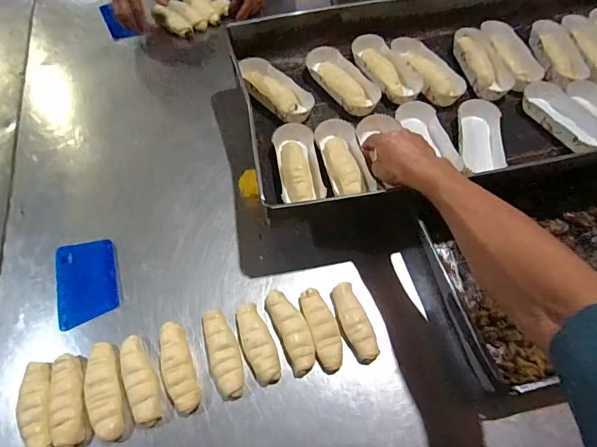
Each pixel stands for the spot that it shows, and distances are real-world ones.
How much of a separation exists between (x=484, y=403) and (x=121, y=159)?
70.5 cm

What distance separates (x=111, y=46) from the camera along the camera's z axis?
0.86 meters

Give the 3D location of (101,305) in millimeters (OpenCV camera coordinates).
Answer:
(-294, 123, 600)

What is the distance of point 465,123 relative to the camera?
67.9 centimetres

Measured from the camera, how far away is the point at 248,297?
60.8cm

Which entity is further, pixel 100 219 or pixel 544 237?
pixel 100 219

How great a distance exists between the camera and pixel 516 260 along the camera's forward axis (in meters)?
0.37

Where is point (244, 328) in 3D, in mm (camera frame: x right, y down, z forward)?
(-76, 148, 564)

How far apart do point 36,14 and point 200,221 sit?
71.0 cm

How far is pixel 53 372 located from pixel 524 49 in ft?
3.13

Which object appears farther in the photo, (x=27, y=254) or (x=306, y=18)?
(x=306, y=18)

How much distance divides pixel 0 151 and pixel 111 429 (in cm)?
54.8

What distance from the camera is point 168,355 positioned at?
53.2 cm

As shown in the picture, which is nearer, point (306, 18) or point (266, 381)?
point (266, 381)

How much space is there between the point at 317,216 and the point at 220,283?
7.39 inches

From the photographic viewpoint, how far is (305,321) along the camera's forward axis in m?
0.57

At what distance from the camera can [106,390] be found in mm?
524

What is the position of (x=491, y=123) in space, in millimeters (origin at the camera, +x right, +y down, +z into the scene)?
(318, -166, 662)

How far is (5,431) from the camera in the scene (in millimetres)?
529

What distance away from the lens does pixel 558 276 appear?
13.54 inches

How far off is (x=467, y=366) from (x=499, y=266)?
252 mm

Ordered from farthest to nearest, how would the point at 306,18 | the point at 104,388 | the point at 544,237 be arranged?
the point at 306,18 → the point at 104,388 → the point at 544,237

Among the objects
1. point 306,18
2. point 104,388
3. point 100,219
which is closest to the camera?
point 104,388
